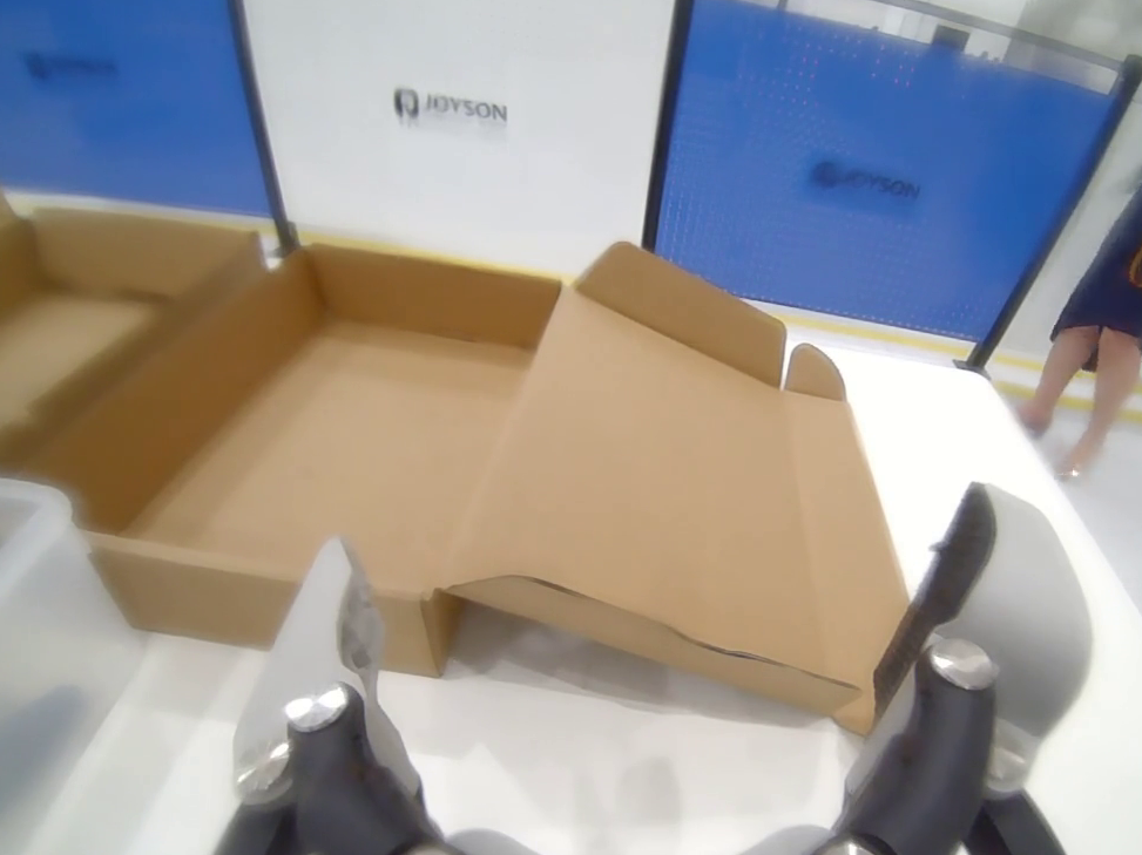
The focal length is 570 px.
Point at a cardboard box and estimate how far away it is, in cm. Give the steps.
Location: (608, 460)
Edge pixels: (97, 401), (879, 506)
Size in pixels = sqrt((879 - 97)**2 + (506 - 401)**2) = 789 px
Real size ~ 49.3 cm
Distance from the camera = focal length * real size / size in pixels = 570 * 49.3 / 789 = 35.6 cm
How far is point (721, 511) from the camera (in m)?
0.351
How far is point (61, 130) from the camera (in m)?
2.040
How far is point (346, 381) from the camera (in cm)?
43.2
